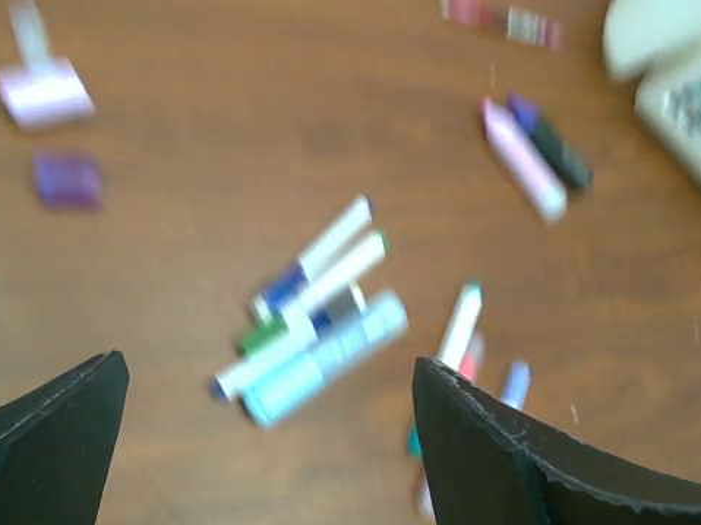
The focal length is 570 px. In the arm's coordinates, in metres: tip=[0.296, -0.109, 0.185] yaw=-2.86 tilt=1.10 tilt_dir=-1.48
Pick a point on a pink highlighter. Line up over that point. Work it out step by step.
Pink highlighter: pixel (510, 141)
Where the gripper would land: (164, 387)
Offset right in the picture ≈ 0.247 m
Offset up in the picture ≈ 0.184 m
Picture right, in the arm's axes = (cos(yaw), sin(yaw)) = (cos(-2.86), sin(-2.86)) = (-0.961, -0.278)
Picture up, in the arm's axes = (-sin(yaw), cos(yaw)) = (0.278, -0.961)
Move = offset right × picture right + offset up × picture up = 0.247 × (-0.961, -0.278) + 0.184 × (0.278, -0.961) = (-0.186, -0.245) m
Target = tip + move = (0.296, -0.109) + (-0.186, -0.245) = (0.110, -0.354) m
Length of the move = √((-0.186)² + (-0.245)²) = 0.308 m
Already lined up (within 0.02 m)? 0.308 ≥ 0.02, so no
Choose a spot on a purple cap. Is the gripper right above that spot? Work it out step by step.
Purple cap: pixel (66, 177)
Where the gripper would land: (164, 387)
Offset right in the picture ≈ -0.058 m
Offset up in the picture ≈ 0.108 m
Picture right, in the arm's axes = (cos(yaw), sin(yaw)) = (cos(-2.86), sin(-2.86)) = (-0.961, -0.278)
Picture up, in the arm's axes = (-sin(yaw), cos(yaw)) = (0.278, -0.961)
Move = offset right × picture right + offset up × picture up = -0.058 × (-0.961, -0.278) + 0.108 × (0.278, -0.961) = (0.086, -0.088) m
Target = tip + move = (0.296, -0.109) + (0.086, -0.088) = (0.382, -0.197) m
Length of the move = √(0.086² + (-0.088)²) = 0.123 m
Lined up (within 0.02 m)? 0.123 ≥ 0.02, so no
